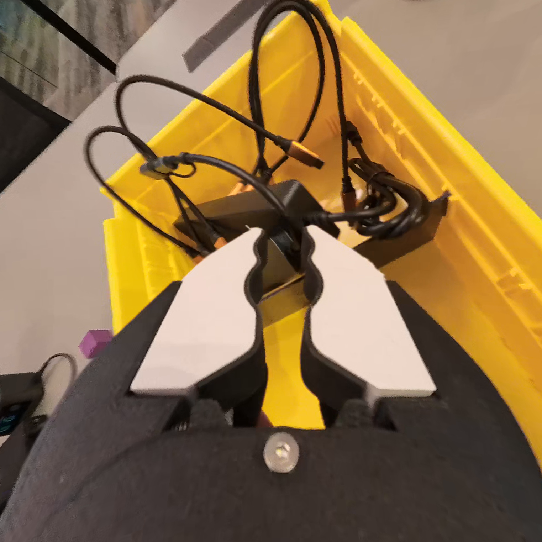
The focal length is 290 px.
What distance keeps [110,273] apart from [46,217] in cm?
44.1

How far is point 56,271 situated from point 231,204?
16.73 inches

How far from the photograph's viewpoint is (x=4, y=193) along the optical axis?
0.665 metres

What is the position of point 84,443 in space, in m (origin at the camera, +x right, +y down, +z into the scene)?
(-0.035, 0.032, 0.058)

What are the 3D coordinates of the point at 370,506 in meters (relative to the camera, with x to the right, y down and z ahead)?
(0.015, 0.035, 0.045)

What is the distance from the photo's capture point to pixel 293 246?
154 millimetres

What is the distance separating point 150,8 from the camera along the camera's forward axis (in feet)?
6.598

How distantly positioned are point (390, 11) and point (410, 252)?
0.235 meters

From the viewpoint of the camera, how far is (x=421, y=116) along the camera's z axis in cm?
11.9

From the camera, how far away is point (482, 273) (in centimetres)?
14.2

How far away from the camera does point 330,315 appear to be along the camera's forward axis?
0.081m

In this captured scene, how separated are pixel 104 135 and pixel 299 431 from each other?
0.577m

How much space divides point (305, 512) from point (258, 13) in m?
0.467

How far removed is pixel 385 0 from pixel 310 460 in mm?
369

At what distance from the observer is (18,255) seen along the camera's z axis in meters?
0.552

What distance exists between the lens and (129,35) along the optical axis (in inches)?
82.19

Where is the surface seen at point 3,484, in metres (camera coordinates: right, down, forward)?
(-0.317, 0.253, 0.377)

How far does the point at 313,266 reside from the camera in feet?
0.326
